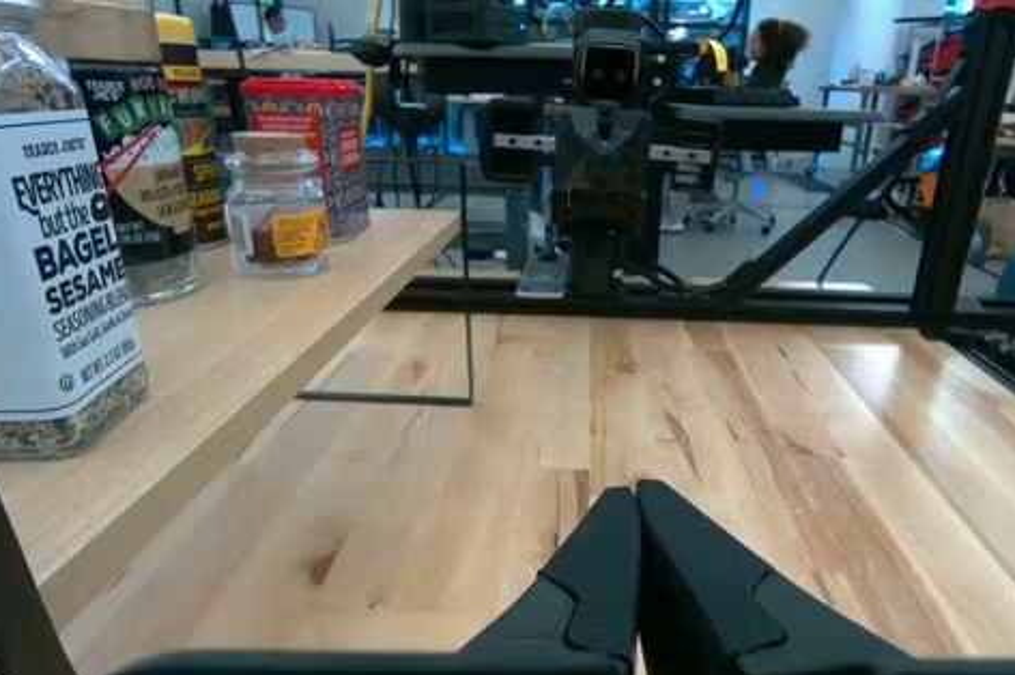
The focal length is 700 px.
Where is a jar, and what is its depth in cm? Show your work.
Pixel: (278, 211)
Endpoints: (274, 135), (281, 274)
Apparent span = sqrt((281 - 274)**2 + (274 - 135)**2) = 139 px
True span ~ 6.0 cm
Depth = focal length * true span / apparent span = 700 * 6.0 / 139 = 30.2 cm
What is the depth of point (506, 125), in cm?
55.7
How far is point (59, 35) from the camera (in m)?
0.227
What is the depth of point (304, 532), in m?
0.409
